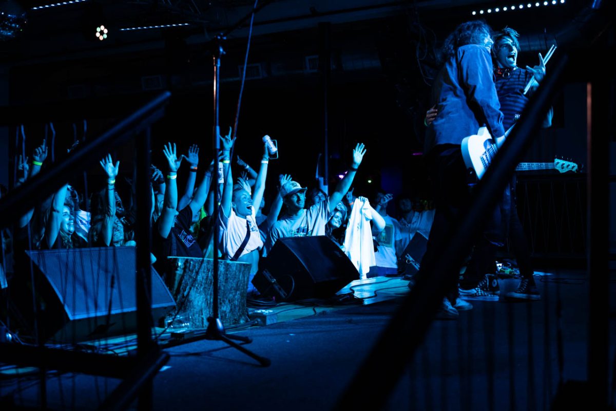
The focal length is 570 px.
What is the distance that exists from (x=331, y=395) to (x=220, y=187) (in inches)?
159

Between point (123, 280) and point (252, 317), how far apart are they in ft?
3.02

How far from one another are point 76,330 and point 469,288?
8.54 ft

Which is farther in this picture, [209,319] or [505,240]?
[505,240]

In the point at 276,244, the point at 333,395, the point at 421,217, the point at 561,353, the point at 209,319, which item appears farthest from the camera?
the point at 421,217

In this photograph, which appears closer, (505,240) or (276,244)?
(505,240)

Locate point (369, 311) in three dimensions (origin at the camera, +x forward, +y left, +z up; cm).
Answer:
(407, -44, -76)

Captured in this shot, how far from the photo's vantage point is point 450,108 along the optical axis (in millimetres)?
3746

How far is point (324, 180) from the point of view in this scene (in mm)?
8117

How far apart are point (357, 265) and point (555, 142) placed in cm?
496

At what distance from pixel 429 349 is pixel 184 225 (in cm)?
304

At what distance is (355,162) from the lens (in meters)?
6.54

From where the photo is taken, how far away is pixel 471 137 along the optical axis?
3.56 metres

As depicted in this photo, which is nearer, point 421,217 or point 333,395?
point 333,395

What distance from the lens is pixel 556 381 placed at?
219cm

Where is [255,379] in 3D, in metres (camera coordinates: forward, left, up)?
(2.43, 0.22, -0.74)

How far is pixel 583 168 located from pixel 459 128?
666 cm

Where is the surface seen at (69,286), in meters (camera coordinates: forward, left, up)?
(3.31, 1.39, -0.47)

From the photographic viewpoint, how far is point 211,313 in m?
3.96

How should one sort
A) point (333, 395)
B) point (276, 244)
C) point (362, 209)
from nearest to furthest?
point (333, 395)
point (276, 244)
point (362, 209)

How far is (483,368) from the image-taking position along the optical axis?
242 cm

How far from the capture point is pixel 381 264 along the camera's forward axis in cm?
799

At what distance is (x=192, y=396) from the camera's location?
2199 millimetres
